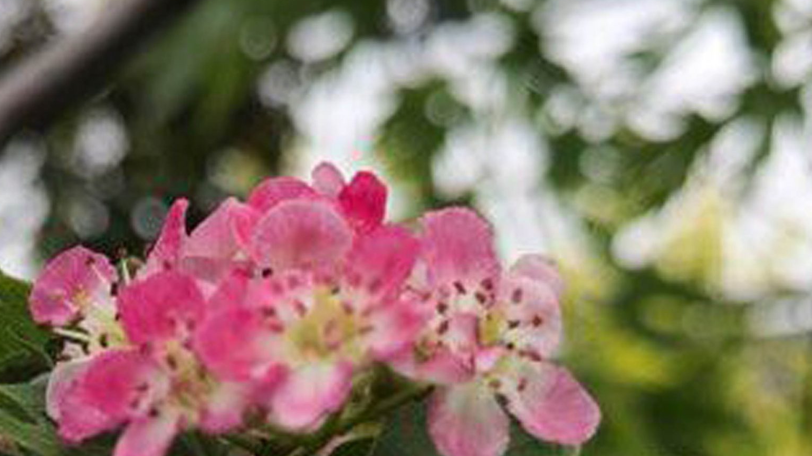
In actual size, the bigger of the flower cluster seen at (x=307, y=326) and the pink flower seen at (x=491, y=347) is the flower cluster.
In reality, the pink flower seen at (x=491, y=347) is 15 millimetres wide.
